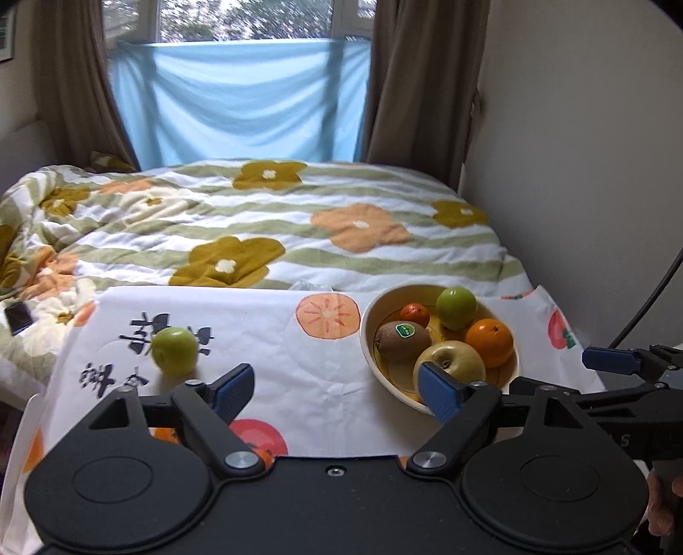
Along the camera's viewing axis, the spot at pixel column 123, row 415 is 8cm out.
Along the camera's viewing axis, the spot at pixel column 148, row 86 is 109cm out.
Along the camera's viewing axis, the spot at pixel column 207, row 84 is 117cm out.
